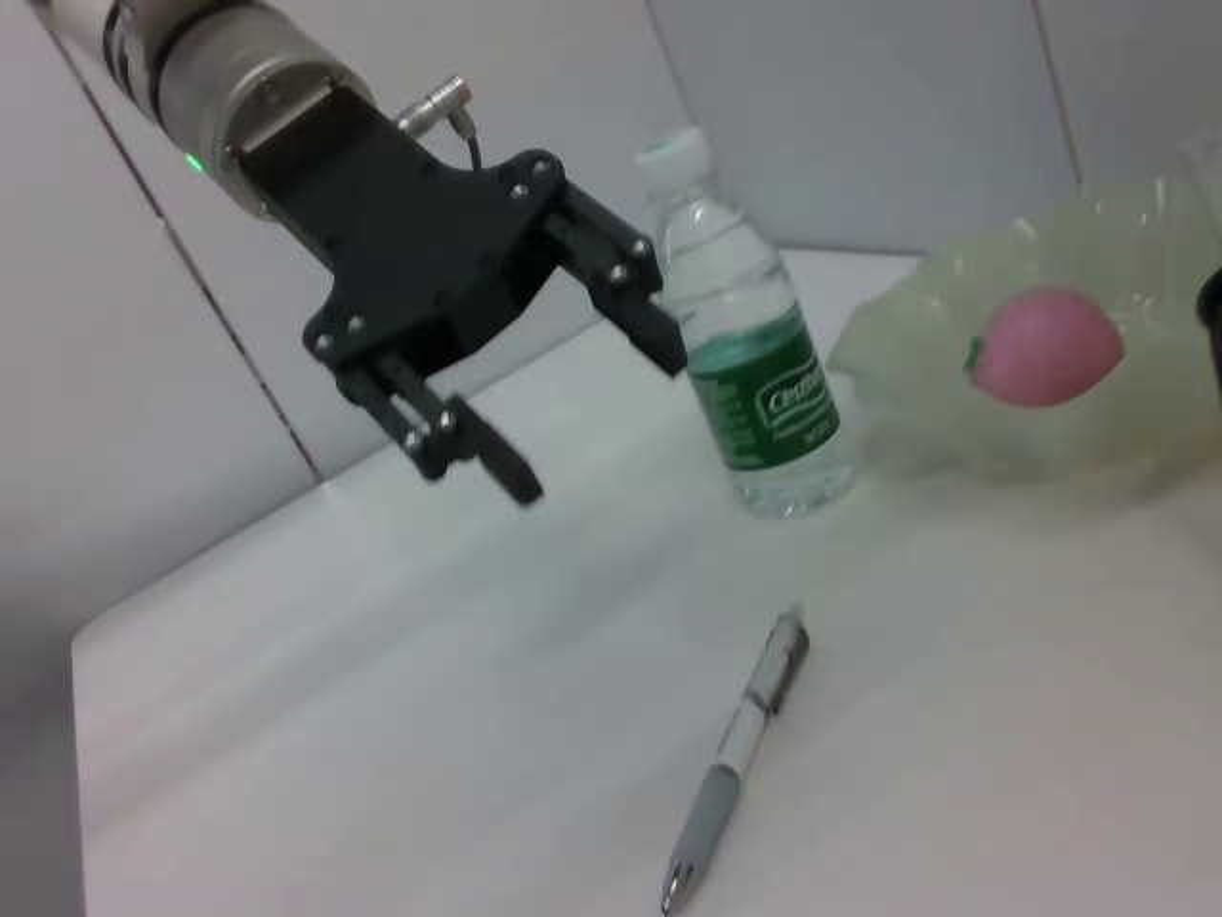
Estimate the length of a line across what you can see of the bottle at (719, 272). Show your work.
True size ≈ 18.2 cm
Endpoints: (669, 138), (808, 511)
Apparent size = √((808 − 669)² + (511 − 138)²) = 398 px
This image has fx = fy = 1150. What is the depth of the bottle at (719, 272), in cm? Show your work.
Distance from the camera = focal length × true size / apparent size = 1150 × 18.2 / 398 = 52.6 cm
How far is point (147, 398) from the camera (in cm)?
82.2
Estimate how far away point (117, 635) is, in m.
0.782
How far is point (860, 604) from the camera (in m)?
0.467
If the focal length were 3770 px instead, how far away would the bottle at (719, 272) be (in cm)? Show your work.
Distance from the camera = focal length × true size / apparent size = 3770 × 18.2 / 398 = 172.4 cm
